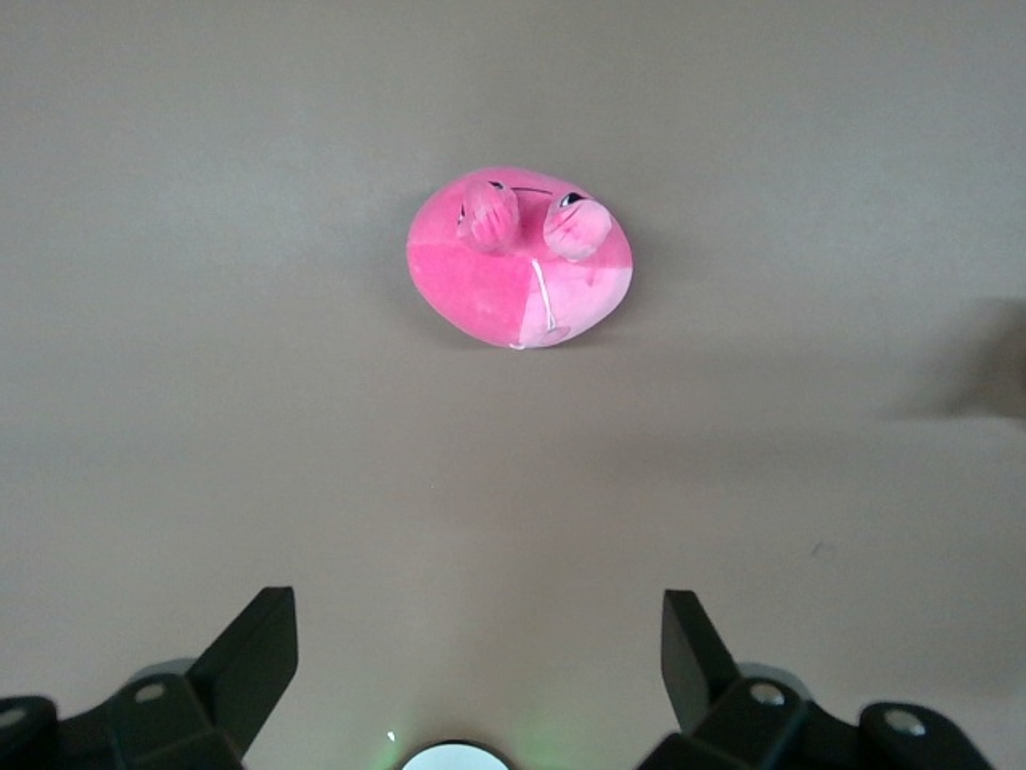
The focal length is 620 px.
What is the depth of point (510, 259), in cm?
46.6
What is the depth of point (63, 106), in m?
0.578
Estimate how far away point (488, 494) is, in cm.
64.9
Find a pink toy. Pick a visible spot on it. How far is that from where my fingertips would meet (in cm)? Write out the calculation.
Where the fingertips would meet: pixel (479, 627), depth ≈ 16.4 cm
Pink toy: pixel (518, 257), depth ≈ 46.5 cm
Ahead = object depth − fingertip depth = 46.5 − 16.4 = 30.1 cm
Right of the fingertips ≈ 1.1 cm
Down from the fingertips ≈ -16.3 cm
Distance = √(ahead² + right² + down²) = √(30.1² + 1.1² + (-16.3)²) = 34.2 cm
